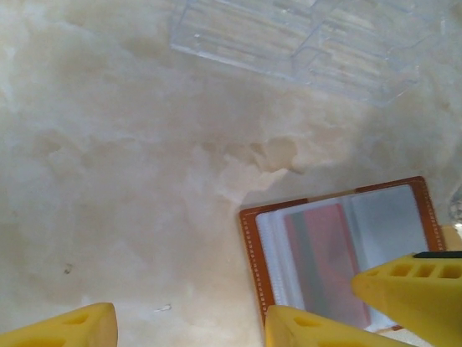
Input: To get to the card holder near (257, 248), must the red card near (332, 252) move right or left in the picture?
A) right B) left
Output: B)
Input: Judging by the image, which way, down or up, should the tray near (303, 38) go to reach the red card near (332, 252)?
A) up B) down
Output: B)
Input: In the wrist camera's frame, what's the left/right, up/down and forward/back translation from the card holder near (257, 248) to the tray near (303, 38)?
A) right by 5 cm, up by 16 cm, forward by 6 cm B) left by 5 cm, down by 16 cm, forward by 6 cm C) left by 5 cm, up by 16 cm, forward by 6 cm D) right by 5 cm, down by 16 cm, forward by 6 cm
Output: A)
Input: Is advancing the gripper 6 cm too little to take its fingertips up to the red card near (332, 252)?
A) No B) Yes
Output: B)
